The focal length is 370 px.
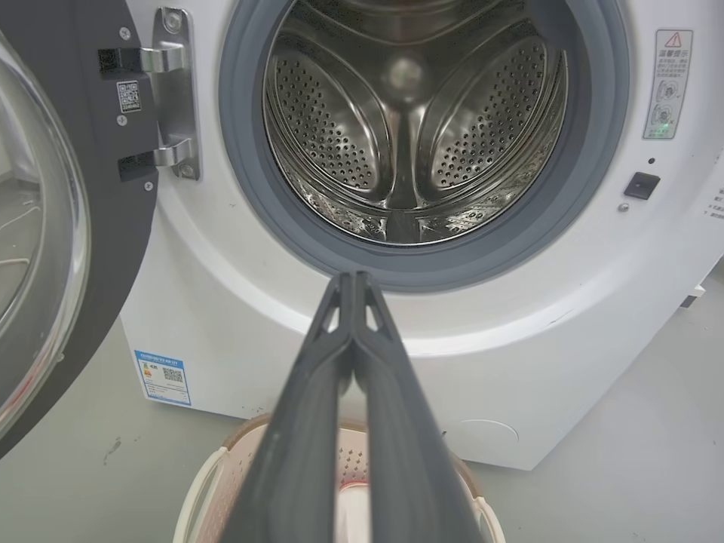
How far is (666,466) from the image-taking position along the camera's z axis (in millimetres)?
653

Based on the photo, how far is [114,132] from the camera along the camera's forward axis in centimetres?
26.1

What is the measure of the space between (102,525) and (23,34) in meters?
0.546

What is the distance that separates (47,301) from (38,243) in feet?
0.141

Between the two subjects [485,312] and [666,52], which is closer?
[666,52]

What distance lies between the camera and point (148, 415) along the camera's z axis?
22.71 inches

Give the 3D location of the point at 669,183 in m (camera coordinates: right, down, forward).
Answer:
(0.269, -0.077, 0.317)

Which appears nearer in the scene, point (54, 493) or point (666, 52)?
point (666, 52)

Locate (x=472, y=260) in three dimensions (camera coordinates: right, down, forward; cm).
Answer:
(11.5, -1.1, 39.0)

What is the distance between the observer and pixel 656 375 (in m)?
0.836

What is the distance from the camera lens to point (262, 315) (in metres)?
0.434

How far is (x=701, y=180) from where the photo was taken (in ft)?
0.979

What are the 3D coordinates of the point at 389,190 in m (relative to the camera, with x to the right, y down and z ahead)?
(0.055, -0.167, 0.761)

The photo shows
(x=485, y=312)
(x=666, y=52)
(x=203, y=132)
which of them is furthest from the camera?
(x=485, y=312)

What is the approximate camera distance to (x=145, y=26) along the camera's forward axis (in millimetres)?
281

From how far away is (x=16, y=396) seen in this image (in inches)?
7.77

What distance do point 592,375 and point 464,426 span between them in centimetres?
18.0

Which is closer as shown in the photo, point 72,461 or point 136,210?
point 136,210

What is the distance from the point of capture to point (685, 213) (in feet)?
1.032

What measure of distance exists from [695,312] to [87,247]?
1438mm

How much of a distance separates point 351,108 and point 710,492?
3.043 ft

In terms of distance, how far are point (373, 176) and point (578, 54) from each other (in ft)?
1.599

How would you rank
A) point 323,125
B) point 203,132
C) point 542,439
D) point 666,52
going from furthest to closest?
1. point 323,125
2. point 542,439
3. point 203,132
4. point 666,52
